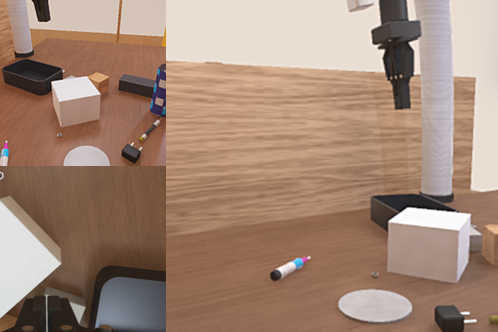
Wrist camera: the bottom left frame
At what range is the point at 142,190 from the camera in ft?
1.27

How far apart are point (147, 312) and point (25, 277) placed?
202mm

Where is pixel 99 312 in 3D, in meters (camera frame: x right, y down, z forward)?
(0.021, 0.082, 0.369)

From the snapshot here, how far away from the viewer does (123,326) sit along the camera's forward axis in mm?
429

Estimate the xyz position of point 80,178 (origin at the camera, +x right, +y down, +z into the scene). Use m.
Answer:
(-0.004, -0.094, 0.376)

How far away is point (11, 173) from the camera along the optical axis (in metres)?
0.37

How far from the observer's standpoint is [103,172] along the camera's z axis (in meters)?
0.38

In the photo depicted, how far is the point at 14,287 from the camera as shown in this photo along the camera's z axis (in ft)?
1.05

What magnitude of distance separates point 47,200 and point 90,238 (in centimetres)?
7.9

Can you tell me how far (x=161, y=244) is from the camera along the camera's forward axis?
407 millimetres

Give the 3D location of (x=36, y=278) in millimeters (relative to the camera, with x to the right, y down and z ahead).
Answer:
(-54, 34, 321)

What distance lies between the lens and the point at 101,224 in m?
0.39

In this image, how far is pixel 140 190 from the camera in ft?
1.27

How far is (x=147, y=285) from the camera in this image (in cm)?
41.6
